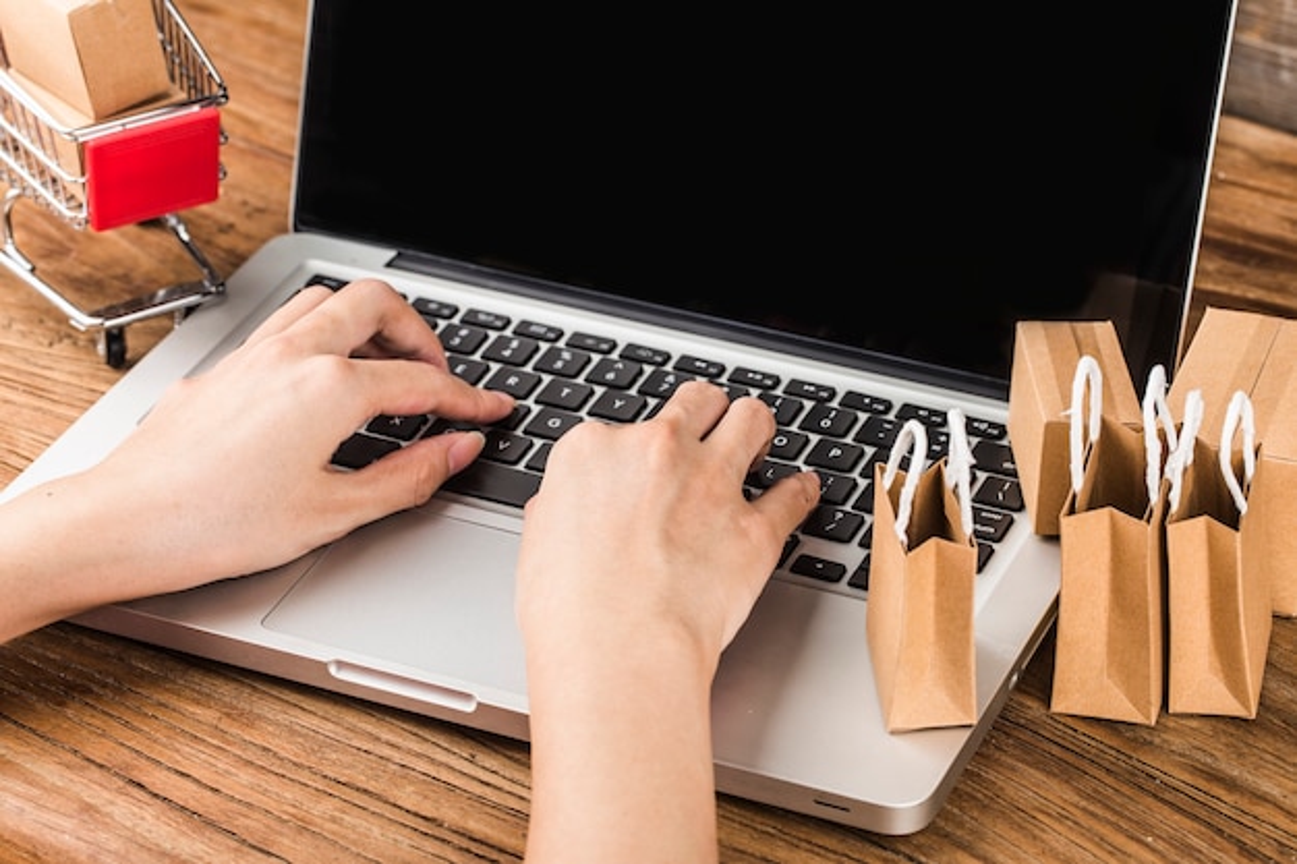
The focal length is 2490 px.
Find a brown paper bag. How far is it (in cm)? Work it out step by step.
Pixel: (1113, 560)
Edge pixels: (1097, 365), (1109, 717)
Apparent size = sqrt((1109 - 1097)**2 + (717 - 365)**2) = 352 px
Real size ~ 10.6 cm
Distance = focal length * real size / apparent size = 2490 * 10.6 / 352 = 75.0 cm
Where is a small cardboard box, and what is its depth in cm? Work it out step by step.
Pixel: (1053, 405)
Edge pixels: (1032, 527), (1078, 322)
Apparent size = sqrt((1078 - 1032)**2 + (527 - 322)**2) = 210 px
Real size ~ 6.8 cm
Distance = focal length * real size / apparent size = 2490 * 6.8 / 210 = 80.6 cm
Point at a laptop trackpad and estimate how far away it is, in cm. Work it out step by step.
Pixel: (415, 599)
Edge pixels: (291, 589), (512, 610)
Apparent size = sqrt((512 - 291)**2 + (610 - 589)**2) = 222 px
Real size ~ 7.0 cm
Distance = focal length * real size / apparent size = 2490 * 7.0 / 222 = 78.5 cm
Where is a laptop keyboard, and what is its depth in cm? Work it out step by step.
Pixel: (639, 394)
Edge pixels: (309, 282), (1018, 500)
Apparent size = sqrt((1018 - 309)**2 + (500 - 282)**2) = 742 px
Real size ~ 25.5 cm
Distance = focal length * real size / apparent size = 2490 * 25.5 / 742 = 85.6 cm
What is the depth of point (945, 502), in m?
0.72
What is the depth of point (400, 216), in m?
0.95
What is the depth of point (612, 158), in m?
0.91
